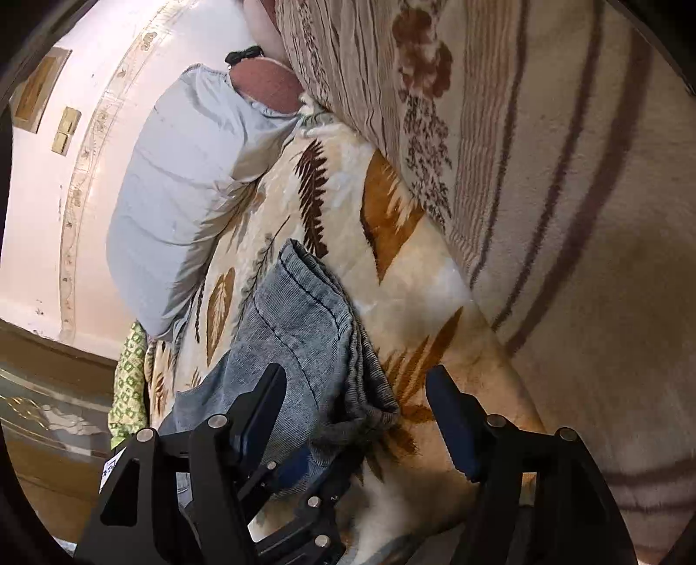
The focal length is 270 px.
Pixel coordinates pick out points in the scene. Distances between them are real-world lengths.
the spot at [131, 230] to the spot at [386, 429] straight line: 70 cm
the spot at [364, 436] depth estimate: 15 cm
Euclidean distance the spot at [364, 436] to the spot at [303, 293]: 12 cm
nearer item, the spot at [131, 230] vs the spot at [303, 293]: The spot at [303, 293]
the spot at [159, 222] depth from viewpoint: 46 cm
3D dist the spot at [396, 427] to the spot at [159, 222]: 59 cm
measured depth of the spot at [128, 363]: 71 cm
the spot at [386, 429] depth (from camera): 15 cm
